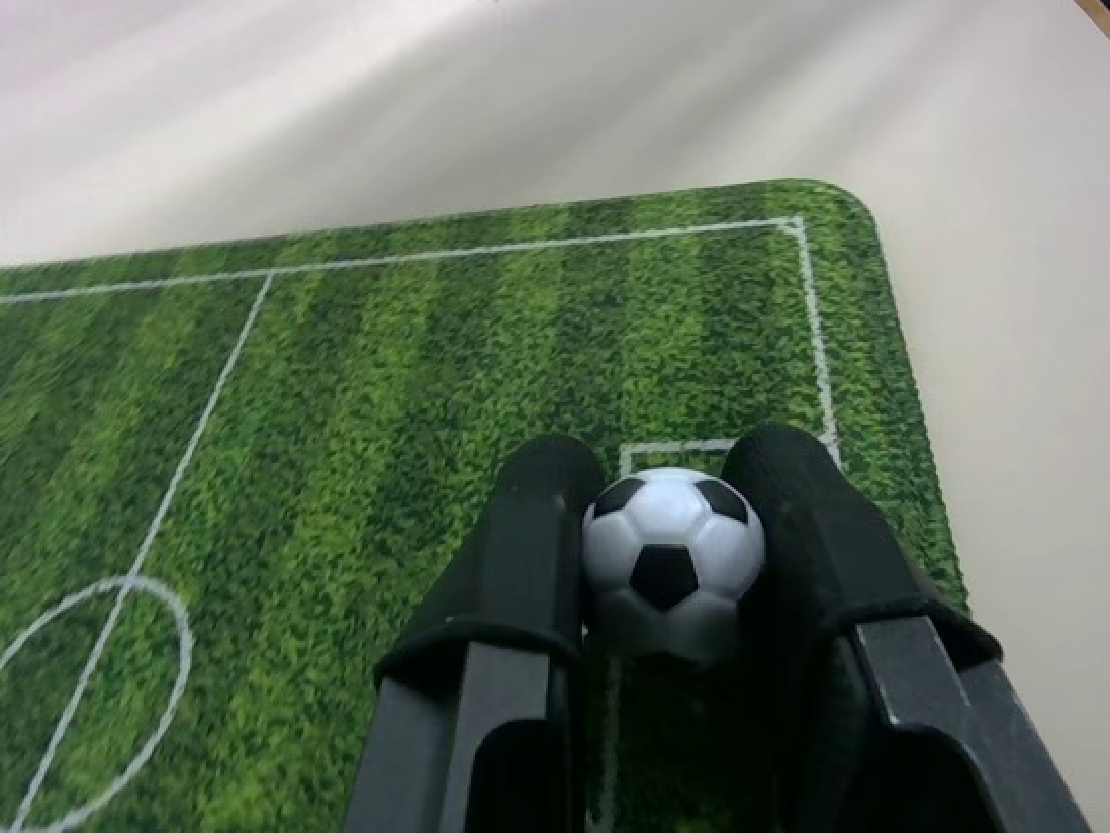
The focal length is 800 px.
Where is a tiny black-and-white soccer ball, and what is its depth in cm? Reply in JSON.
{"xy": [670, 563], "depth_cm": 7.6}
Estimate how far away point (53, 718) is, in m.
0.108
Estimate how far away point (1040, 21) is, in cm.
17.4
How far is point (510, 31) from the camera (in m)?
0.217
